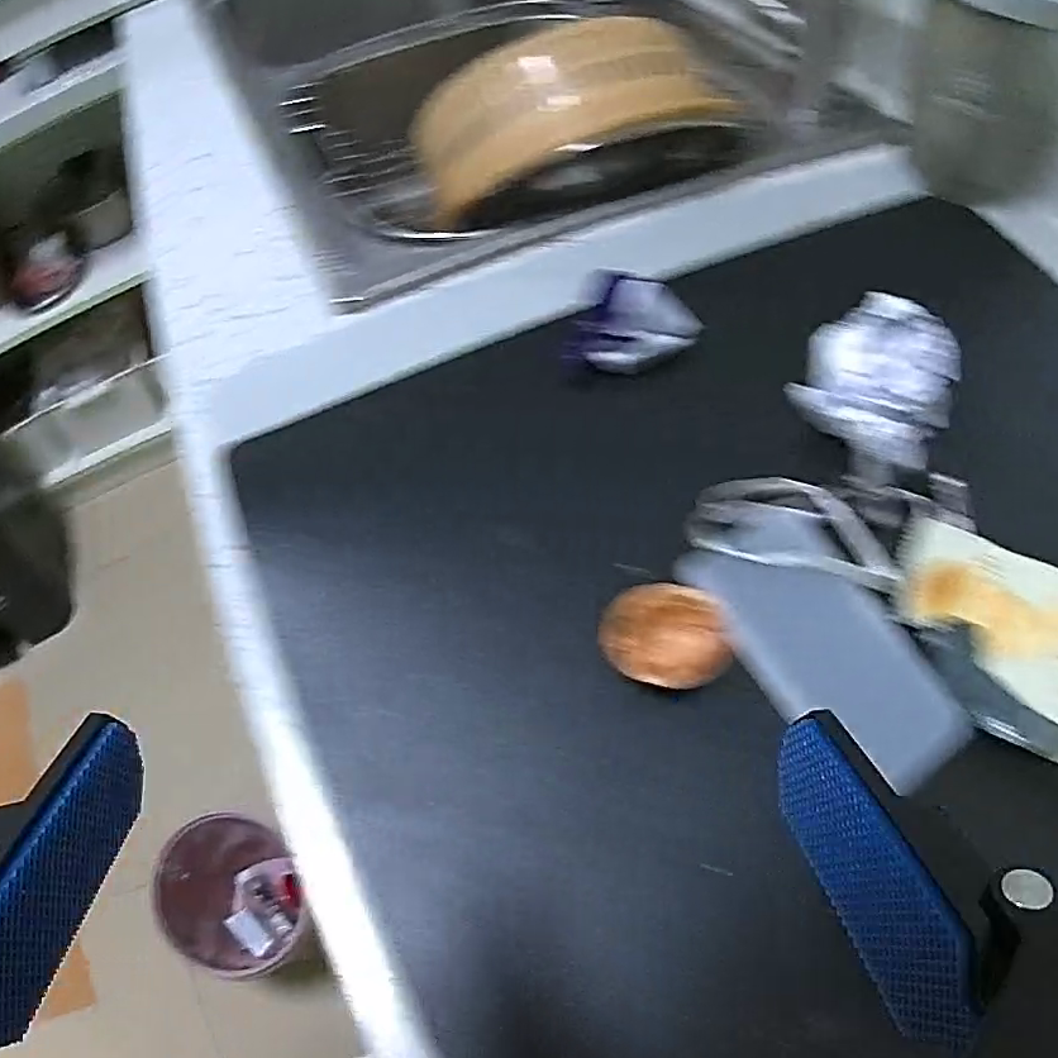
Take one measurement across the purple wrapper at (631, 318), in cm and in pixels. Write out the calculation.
Physical span ~ 4.1 cm
Edge pixels: (630, 373), (633, 275)
Span in pixels = sqrt((633 - 630)**2 + (373 - 275)**2) = 98 px
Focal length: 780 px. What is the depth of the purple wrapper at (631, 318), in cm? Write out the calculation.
Distance = focal length * physical span / span in pixels = 780 * 4.1 / 98 = 32.6 cm
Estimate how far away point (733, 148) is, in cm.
41.9
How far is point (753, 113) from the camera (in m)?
0.46
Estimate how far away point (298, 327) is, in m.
0.38
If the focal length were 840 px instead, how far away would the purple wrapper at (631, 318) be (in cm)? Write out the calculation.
Distance = focal length * physical span / span in pixels = 840 * 4.1 / 98 = 35.1 cm
